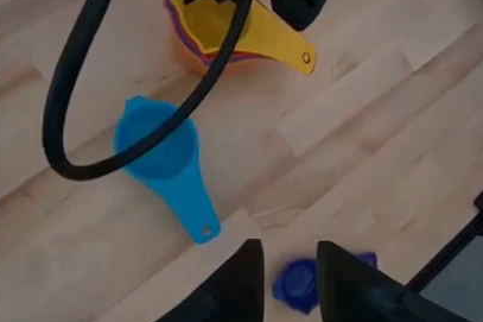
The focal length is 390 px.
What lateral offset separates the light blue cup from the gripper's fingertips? 9.6 centimeters left
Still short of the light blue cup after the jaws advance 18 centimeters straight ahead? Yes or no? Yes
